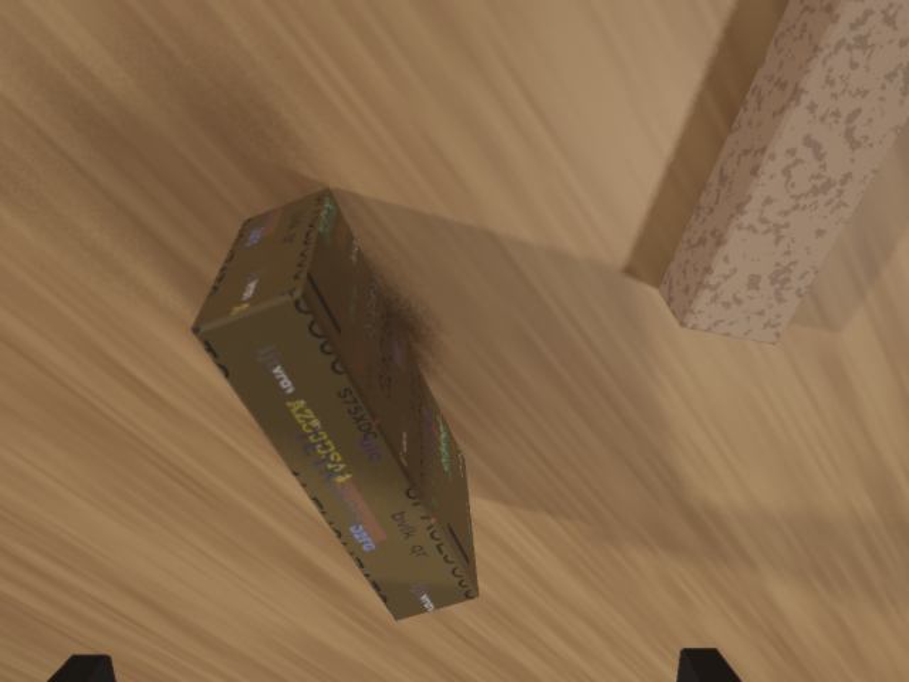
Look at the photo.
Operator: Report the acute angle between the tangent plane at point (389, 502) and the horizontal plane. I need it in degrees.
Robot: 0
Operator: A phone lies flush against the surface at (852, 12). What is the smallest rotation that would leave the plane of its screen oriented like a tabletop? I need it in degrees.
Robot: 1
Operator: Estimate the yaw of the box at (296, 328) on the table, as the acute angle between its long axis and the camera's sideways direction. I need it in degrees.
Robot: 70
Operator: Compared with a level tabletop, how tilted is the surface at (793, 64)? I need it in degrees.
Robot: 90
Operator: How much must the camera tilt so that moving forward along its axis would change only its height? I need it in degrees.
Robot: 33
